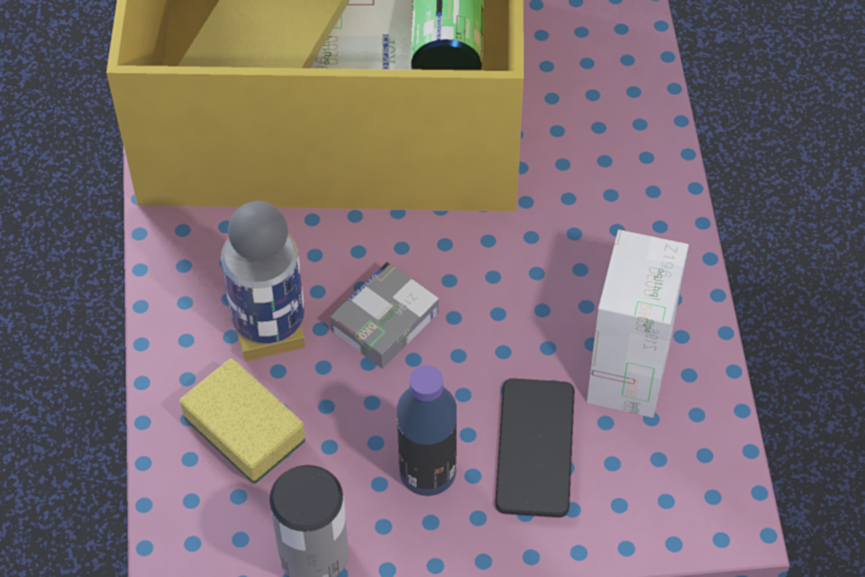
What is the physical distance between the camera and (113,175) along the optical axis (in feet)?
10.433

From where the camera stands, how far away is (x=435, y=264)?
199.7 cm

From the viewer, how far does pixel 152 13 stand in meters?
2.066

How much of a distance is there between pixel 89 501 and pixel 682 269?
52.86 inches

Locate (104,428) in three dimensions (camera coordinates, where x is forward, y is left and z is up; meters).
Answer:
(2.921, 0.495, -0.212)

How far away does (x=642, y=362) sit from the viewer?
1.818 m

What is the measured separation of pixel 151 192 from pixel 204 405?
27.2 cm

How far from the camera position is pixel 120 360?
2.987m

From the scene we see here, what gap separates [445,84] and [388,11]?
0.269m

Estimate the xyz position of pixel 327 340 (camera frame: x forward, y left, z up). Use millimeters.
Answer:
(1948, 106, -52)

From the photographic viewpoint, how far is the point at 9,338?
3.009m

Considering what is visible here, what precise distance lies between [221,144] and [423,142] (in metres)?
0.205

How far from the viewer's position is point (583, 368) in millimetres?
1928

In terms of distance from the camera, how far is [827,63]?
330.1 cm

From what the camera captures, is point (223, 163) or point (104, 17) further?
point (104, 17)

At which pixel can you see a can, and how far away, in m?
(447, 35), 1.978 m

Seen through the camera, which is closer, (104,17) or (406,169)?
(406,169)

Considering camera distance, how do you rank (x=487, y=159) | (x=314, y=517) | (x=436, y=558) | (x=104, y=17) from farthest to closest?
(x=104, y=17), (x=487, y=159), (x=436, y=558), (x=314, y=517)
